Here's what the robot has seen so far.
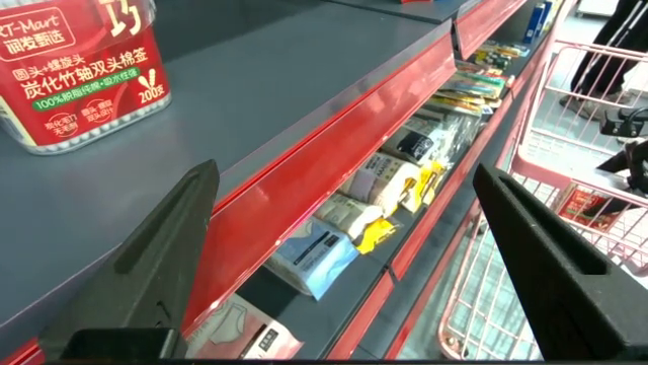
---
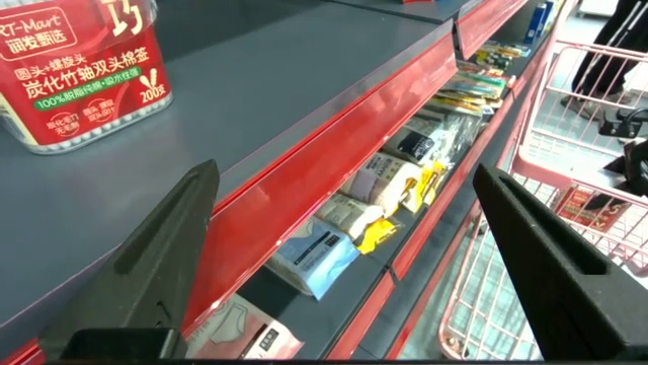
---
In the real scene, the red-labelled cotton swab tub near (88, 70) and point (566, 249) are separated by 8 inches, point to point.
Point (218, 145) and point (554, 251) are 6 inches apart.
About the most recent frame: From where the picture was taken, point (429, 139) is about 29 inches away.
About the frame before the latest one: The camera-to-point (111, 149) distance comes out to 7 inches.
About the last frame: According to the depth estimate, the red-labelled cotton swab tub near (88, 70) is 6 inches from the camera.
